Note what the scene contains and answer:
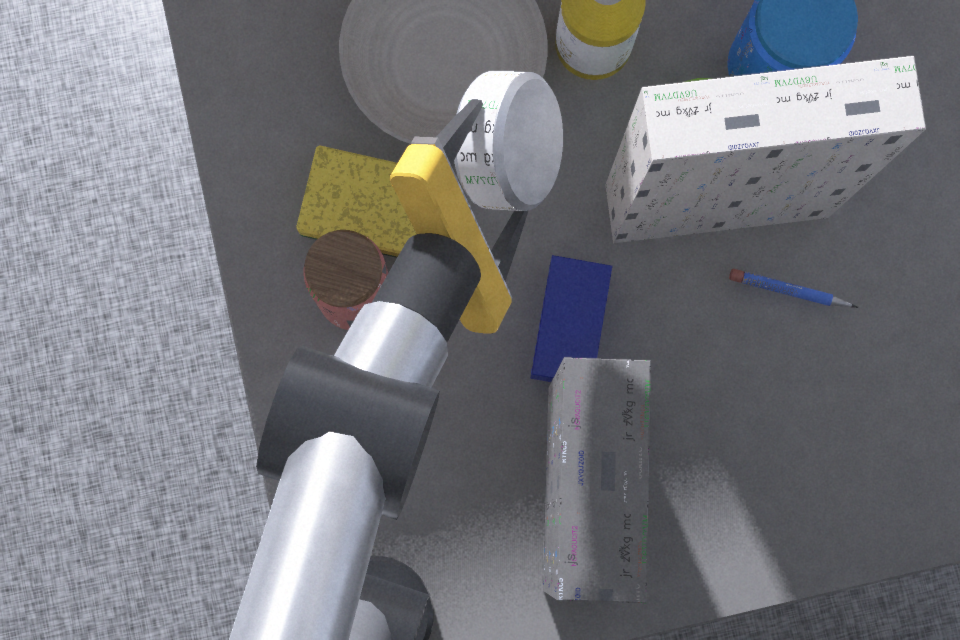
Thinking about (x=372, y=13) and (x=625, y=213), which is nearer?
(x=625, y=213)

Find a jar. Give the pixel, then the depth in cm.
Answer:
[343,274], 119.3 cm

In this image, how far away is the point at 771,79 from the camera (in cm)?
105.1

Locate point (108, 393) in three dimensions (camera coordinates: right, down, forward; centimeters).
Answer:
(-47.3, 9.4, 202.2)

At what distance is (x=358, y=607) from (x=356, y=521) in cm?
27.8

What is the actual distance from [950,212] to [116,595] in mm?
1156

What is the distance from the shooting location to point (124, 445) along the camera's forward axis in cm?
201.3

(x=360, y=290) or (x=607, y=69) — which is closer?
(x=360, y=290)

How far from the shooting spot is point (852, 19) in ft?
4.013

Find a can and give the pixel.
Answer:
[511,142]

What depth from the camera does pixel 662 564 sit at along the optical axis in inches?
50.96

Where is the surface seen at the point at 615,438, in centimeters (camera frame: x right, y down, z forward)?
(9.3, 8.1, 108.5)

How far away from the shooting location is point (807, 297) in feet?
4.321

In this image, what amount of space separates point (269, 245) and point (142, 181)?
2.577ft

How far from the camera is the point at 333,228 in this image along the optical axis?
4.283 feet

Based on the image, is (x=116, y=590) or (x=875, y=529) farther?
(x=116, y=590)

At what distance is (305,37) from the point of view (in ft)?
4.444

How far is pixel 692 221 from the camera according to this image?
1.275 m

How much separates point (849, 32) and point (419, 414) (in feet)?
1.875
